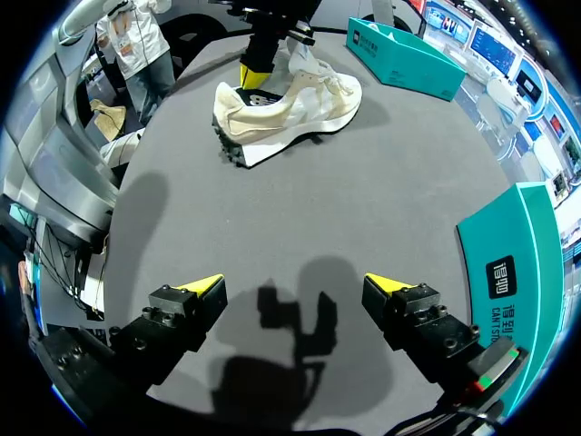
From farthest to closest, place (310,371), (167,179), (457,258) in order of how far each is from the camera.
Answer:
(167,179) > (457,258) > (310,371)

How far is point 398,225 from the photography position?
240mm

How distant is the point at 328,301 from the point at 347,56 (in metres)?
0.705

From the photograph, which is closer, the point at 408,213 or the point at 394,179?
the point at 408,213

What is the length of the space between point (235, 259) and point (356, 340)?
0.177 metres

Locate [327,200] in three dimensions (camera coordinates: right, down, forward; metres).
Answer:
(0.044, -0.012, 0.256)

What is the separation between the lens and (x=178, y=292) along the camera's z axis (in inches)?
2.70

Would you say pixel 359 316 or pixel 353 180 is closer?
pixel 359 316

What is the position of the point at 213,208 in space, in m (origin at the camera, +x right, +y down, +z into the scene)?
(-0.112, -0.001, 0.251)

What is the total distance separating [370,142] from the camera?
304 millimetres

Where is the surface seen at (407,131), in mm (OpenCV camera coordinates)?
(232, -160, 324)

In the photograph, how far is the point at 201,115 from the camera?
1.115 feet

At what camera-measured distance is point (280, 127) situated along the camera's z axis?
25.1cm

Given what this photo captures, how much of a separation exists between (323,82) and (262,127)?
0.119m

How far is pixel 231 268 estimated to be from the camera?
0.712 feet

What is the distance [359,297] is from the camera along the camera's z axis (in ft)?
0.663

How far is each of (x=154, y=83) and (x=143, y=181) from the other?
3.865 feet

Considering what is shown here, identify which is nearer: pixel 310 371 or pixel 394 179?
pixel 310 371

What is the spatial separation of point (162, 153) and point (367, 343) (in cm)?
44.9

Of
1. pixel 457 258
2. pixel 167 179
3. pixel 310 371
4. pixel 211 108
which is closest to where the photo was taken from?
pixel 310 371

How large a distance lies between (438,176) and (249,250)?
0.340 m

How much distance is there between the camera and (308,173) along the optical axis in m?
0.274

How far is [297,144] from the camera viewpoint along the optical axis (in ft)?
0.977
